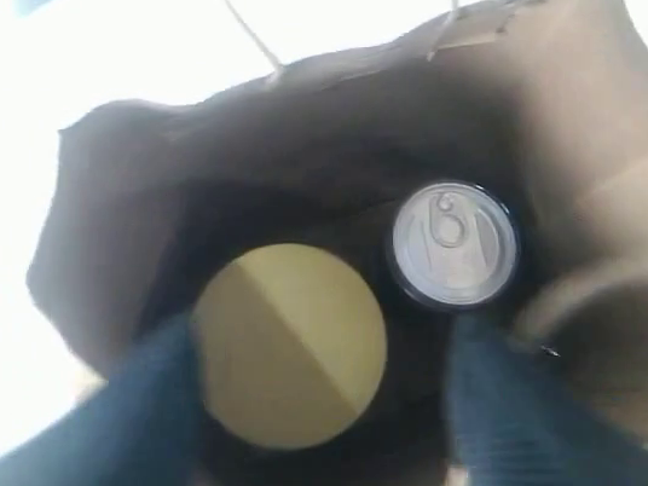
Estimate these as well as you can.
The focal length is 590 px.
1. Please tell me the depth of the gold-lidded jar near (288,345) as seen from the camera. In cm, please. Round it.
28 centimetres.
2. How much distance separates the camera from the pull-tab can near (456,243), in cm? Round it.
33 centimetres.
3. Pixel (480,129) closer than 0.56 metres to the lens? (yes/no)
Yes.
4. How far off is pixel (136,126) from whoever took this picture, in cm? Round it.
20 centimetres.
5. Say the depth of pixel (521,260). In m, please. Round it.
0.33 metres.
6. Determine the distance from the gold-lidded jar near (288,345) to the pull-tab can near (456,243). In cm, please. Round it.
11 centimetres.
